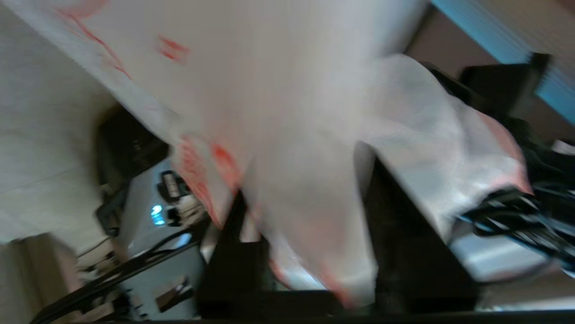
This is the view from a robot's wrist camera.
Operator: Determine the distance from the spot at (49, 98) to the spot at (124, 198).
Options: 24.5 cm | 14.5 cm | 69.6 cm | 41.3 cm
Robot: 24.5 cm
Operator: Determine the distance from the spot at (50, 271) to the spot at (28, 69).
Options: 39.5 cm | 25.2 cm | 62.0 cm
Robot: 62.0 cm
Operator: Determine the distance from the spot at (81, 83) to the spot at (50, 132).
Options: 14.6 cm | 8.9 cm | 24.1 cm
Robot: 14.6 cm
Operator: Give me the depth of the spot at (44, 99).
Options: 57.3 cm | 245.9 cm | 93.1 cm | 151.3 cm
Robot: 57.3 cm
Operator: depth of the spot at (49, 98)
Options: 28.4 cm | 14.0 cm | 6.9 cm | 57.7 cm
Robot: 57.7 cm
